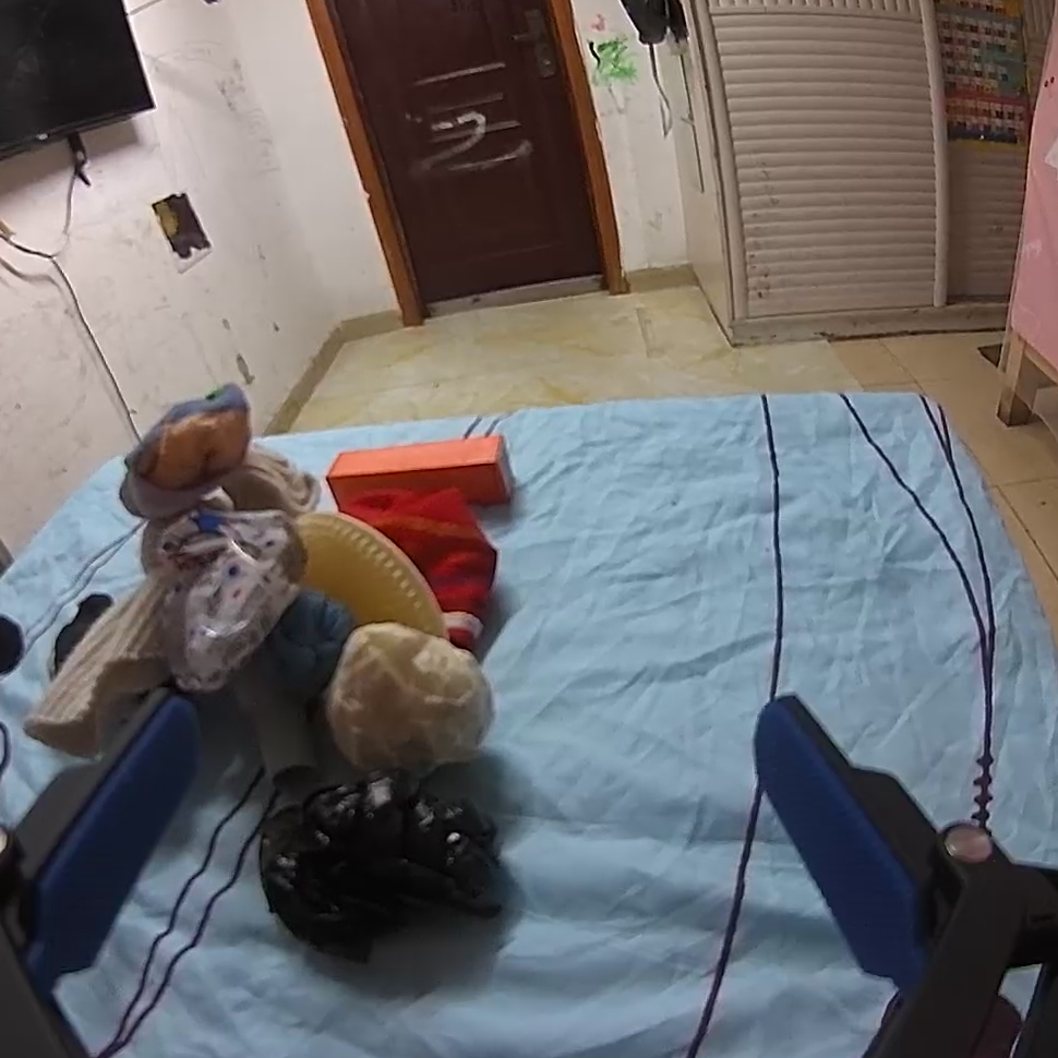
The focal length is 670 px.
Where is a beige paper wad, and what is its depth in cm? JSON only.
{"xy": [406, 696], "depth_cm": 19.1}
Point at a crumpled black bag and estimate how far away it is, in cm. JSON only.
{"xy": [376, 853], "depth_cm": 16.1}
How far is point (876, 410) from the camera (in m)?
0.308
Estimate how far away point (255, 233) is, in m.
2.069
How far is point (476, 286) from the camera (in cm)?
257.5
